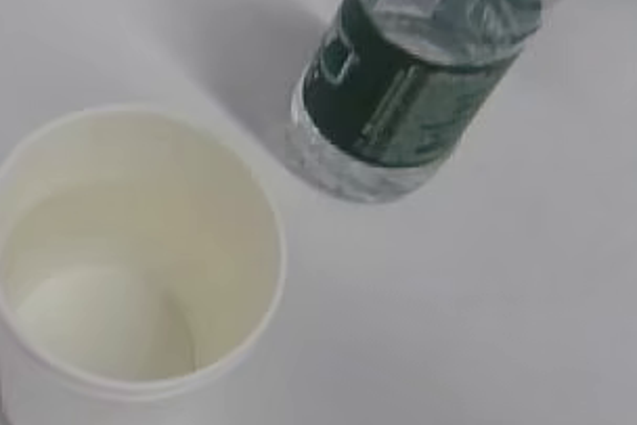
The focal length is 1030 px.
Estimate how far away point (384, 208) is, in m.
0.359
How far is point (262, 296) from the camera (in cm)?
23.8
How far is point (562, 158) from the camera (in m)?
0.389
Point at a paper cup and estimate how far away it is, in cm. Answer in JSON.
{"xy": [130, 235], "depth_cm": 27.4}
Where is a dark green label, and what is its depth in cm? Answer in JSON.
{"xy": [386, 107], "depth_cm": 31.7}
